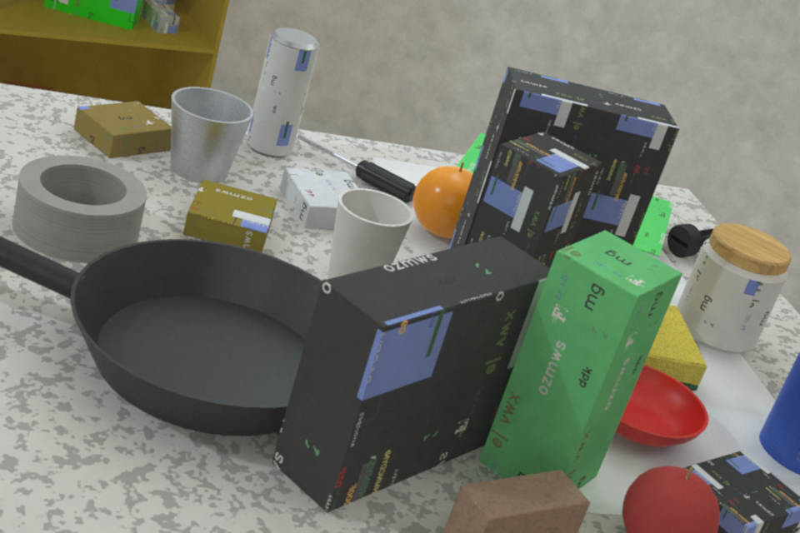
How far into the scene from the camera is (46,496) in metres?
0.865

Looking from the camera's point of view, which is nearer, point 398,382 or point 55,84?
point 398,382

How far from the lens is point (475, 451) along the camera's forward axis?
1.043m

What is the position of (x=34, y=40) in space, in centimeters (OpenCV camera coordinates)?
(-80.7, -50.0, 287.8)

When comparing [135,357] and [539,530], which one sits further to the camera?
[135,357]

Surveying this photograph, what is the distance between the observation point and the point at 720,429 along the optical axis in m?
1.175

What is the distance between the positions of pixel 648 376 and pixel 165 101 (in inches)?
81.55

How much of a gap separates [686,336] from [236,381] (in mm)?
461

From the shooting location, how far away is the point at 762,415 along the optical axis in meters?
1.218

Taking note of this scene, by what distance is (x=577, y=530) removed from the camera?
37.32 inches

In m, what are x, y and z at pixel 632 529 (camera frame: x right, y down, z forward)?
(0.173, 0.195, 0.967)

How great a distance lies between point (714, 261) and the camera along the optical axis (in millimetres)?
1279

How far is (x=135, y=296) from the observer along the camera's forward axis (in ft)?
3.581

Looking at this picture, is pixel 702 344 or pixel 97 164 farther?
pixel 702 344

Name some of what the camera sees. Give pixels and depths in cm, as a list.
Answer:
- pan [188, 327]: 108.1 cm
- can [282, 92]: 138.7 cm

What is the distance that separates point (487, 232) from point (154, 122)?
42.4cm

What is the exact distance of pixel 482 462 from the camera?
1030 mm

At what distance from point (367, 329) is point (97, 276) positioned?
0.295 metres
